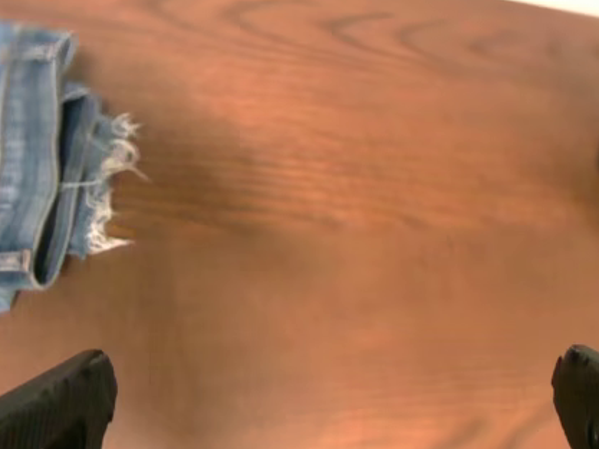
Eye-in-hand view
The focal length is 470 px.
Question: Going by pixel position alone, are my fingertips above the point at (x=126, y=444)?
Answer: Yes.

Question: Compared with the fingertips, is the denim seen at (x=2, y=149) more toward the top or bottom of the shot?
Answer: The denim seen at (x=2, y=149) is closer to the top edge than the fingertips.

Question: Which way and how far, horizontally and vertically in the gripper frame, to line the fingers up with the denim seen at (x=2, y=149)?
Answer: Move the gripper 22.6 centimeters left and 3.0 centimeters down.

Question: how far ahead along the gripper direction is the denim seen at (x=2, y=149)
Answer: That'd be 22.8 centimeters.

